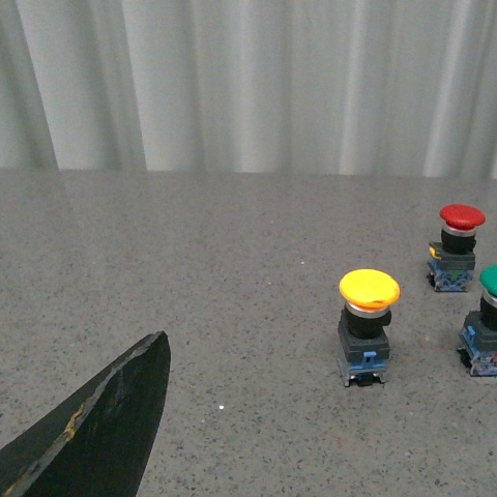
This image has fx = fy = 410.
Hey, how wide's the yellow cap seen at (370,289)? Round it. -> 4 cm
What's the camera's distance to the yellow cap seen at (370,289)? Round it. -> 26 cm
